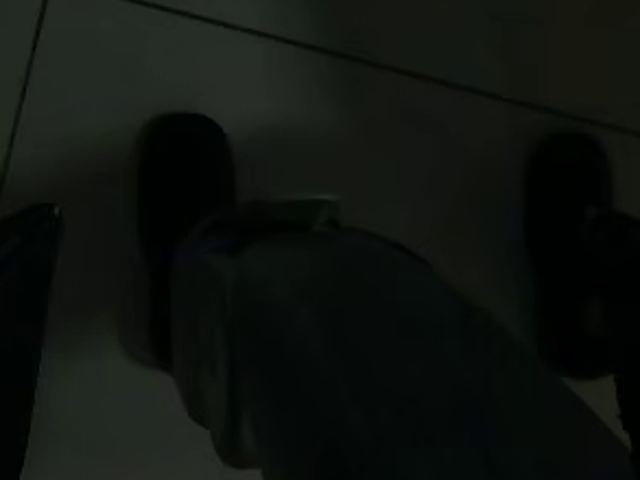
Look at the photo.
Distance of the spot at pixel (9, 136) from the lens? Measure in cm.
56.3 cm.

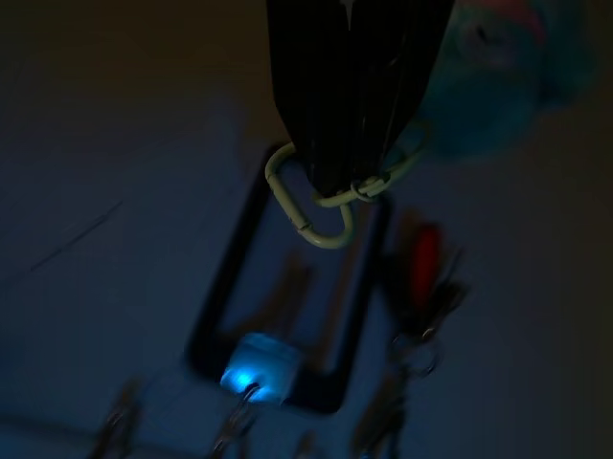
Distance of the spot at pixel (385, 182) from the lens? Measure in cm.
9.4 cm.

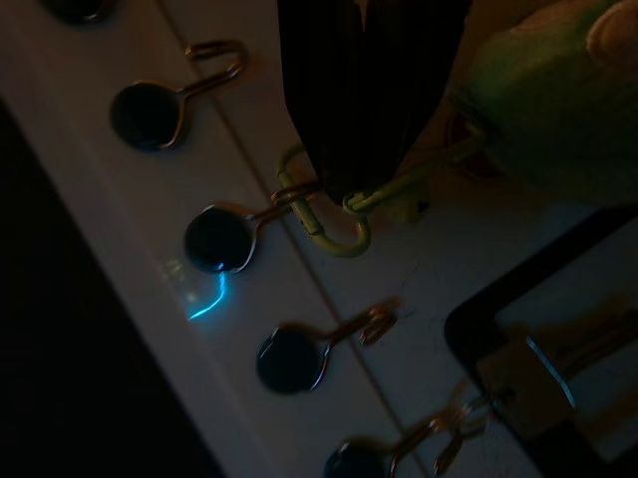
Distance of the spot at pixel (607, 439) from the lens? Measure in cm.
11.5 cm.

